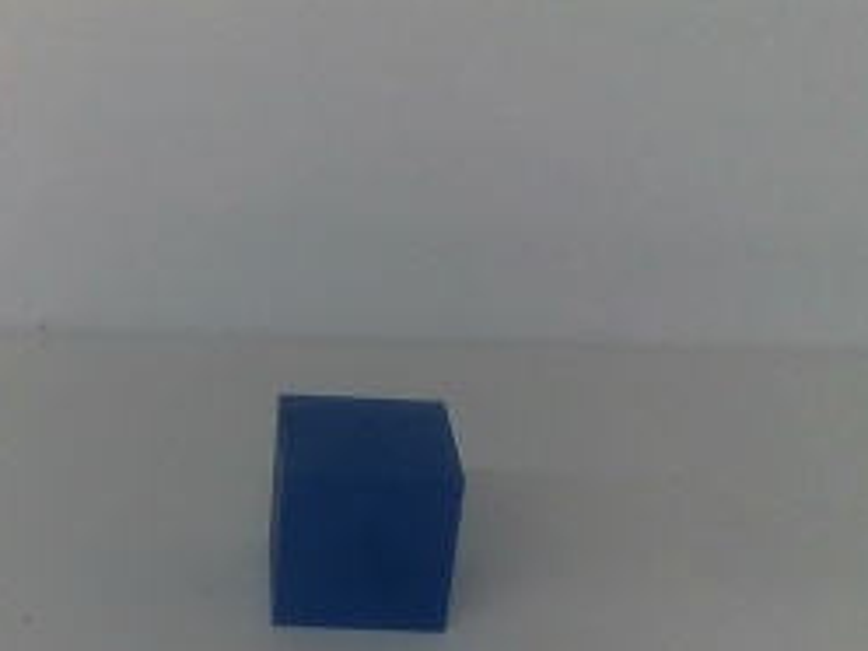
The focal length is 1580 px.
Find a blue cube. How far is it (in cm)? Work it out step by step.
Pixel: (369, 509)
Edge pixels: (363, 627), (372, 399)
Size in pixels = sqrt((372 - 363)^2 + (627 - 399)^2) = 228 px
Physical size ≈ 6.9 cm
Depth = focal length * physical size / size in pixels = 1580 * 6.9 / 228 = 47.8 cm
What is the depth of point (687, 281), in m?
0.65
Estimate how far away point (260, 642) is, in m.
0.46
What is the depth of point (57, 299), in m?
0.64
